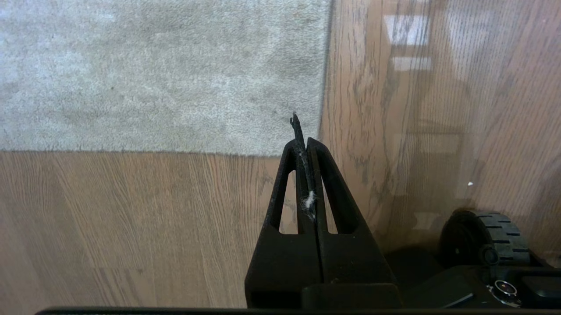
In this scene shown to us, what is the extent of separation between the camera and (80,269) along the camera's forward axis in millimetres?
634

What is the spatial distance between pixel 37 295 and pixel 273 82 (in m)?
0.748

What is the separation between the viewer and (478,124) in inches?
18.59

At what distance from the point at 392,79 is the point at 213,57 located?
0.924 feet

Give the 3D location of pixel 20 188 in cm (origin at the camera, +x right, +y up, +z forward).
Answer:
(-51.0, -4.9, 55.6)

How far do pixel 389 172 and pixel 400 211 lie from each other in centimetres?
8.9

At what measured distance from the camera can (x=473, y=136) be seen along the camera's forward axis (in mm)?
481

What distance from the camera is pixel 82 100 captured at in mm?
469

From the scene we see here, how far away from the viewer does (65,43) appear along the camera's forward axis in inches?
17.06

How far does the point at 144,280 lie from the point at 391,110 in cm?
62.6

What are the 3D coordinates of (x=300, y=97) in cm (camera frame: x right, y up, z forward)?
(3.1, 10.3, 44.7)

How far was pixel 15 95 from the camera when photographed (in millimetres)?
472

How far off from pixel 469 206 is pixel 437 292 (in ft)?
0.818

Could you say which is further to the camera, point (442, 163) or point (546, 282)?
point (442, 163)

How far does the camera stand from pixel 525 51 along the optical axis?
424 mm

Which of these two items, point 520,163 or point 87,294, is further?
point 87,294

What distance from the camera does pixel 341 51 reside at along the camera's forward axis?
1.426 feet

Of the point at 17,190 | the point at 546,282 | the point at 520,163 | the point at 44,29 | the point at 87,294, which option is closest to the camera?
the point at 546,282

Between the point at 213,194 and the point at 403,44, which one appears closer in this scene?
the point at 403,44

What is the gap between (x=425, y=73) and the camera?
44.3 centimetres

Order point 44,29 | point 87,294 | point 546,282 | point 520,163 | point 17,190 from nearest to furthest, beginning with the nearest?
1. point 546,282
2. point 44,29
3. point 520,163
4. point 17,190
5. point 87,294

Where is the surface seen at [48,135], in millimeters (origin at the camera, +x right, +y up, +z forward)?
(-408, 49, 498)

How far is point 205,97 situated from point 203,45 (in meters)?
0.078
